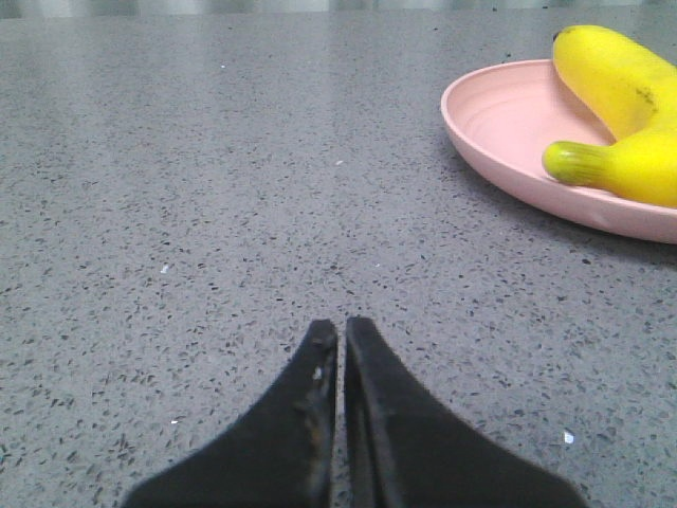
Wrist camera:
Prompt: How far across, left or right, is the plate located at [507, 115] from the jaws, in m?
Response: right by 0.111 metres

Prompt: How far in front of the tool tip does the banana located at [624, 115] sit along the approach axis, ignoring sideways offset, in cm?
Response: 18.1 centimetres

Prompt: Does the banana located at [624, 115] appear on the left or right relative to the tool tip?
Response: right

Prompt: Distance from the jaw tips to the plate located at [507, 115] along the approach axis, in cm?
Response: 24.1 centimetres

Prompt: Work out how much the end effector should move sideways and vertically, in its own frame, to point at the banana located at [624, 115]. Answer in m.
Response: right by 0.153 metres, up by 0.033 metres

